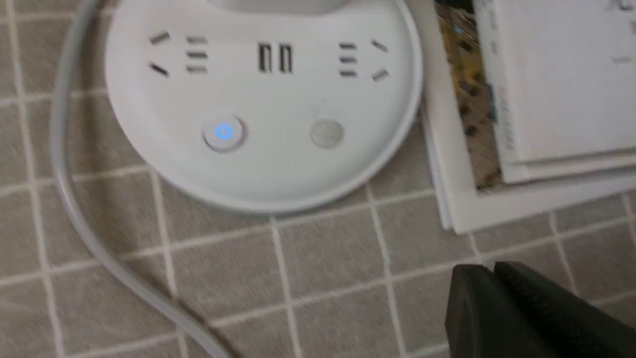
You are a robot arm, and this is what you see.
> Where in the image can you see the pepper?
I don't see any pepper in this image.
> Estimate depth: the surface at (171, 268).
7.7 in
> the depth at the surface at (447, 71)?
8.8 in
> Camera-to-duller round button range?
7.4 in
